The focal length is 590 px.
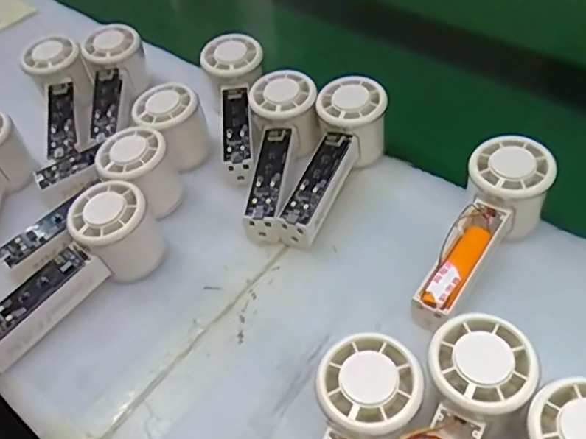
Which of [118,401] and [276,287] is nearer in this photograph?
[118,401]

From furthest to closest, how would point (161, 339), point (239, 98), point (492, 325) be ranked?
point (239, 98) > point (161, 339) > point (492, 325)

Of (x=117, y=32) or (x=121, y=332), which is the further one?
(x=117, y=32)

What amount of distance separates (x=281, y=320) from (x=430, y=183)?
6.84 inches

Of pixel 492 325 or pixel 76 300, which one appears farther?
pixel 76 300

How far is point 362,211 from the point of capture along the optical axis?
0.47m

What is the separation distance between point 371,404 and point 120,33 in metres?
0.45

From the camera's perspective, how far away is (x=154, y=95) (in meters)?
0.51

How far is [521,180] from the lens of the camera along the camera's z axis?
1.341 feet

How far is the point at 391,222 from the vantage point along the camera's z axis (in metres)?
0.46

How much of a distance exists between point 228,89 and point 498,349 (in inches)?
13.27

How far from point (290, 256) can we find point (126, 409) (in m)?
0.16

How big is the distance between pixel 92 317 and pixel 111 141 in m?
0.14

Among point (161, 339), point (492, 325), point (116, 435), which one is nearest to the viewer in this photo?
point (492, 325)

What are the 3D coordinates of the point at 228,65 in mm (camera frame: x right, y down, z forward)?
(-59, -142, 541)

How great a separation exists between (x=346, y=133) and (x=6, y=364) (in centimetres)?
30.4

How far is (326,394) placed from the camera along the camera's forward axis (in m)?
0.32

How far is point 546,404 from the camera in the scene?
0.30m

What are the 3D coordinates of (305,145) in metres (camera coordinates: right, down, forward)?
(0.011, -0.065, 0.515)

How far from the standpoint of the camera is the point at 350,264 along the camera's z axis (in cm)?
44.2

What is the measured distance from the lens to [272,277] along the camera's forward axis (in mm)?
443

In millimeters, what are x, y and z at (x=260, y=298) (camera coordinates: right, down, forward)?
(-24, 58, 430)

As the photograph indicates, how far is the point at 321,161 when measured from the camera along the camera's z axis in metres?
0.46
